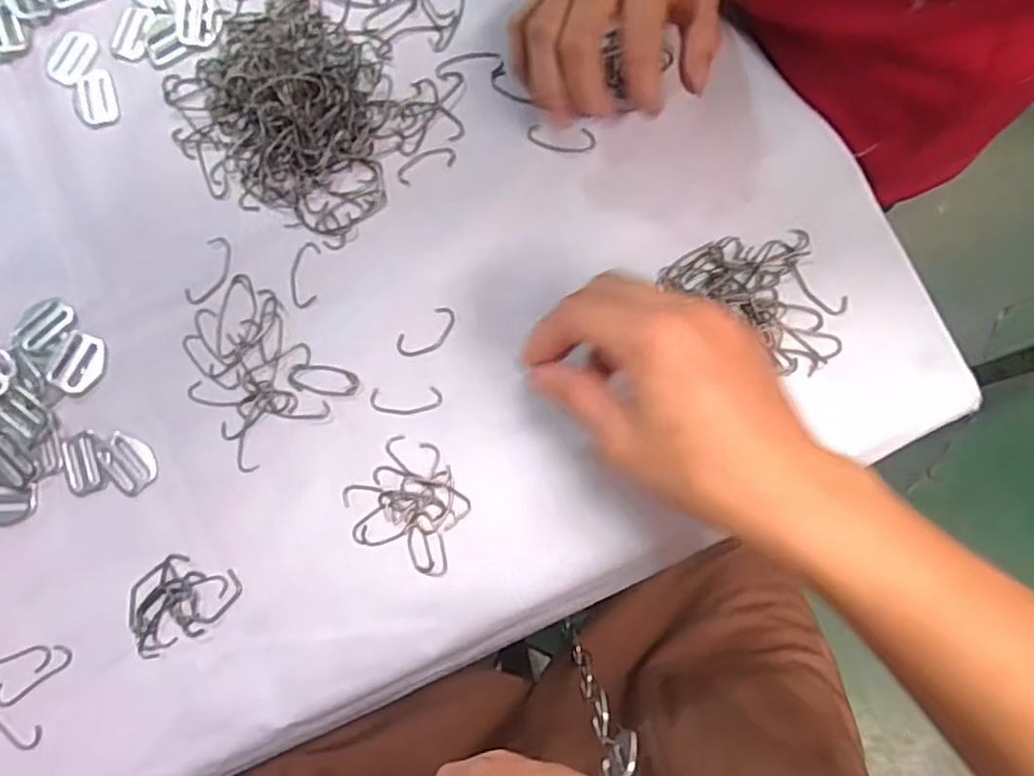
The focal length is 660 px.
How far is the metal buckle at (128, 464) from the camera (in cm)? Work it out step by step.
Edges: (108, 438), (147, 487)
Physical size ≈ 3.3 cm
Size in the image = √((147 − 108)² + (487 − 438)²) = 63 px
Distance from the camera = focal length × physical size / size in the image = 660 × 3.3 / 63 = 34.6 cm
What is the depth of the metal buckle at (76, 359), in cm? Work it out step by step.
Edges: (97, 337), (62, 391)
Physical size ≈ 3.4 cm
Size in the image = √((97 − 62)² + (391 − 337)²) = 64 px
Distance from the camera = focal length × physical size / size in the image = 660 × 3.4 / 64 = 35.1 cm
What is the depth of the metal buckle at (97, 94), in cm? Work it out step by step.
Edges: (89, 72), (103, 126)
Physical size ≈ 3.2 cm
Size in the image = √((103 − 89)² + (126 − 72)²) = 56 px
Distance from the camera = focal length × physical size / size in the image = 660 × 3.2 / 56 = 37.7 cm
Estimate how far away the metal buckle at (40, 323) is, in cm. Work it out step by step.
Edges: (65, 302), (21, 350)
Physical size ≈ 3.5 cm
Size in the image = √((65 − 21)² + (350 − 302)²) = 65 px
Distance from the camera = focal length × physical size / size in the image = 660 × 3.5 / 65 = 35.5 cm
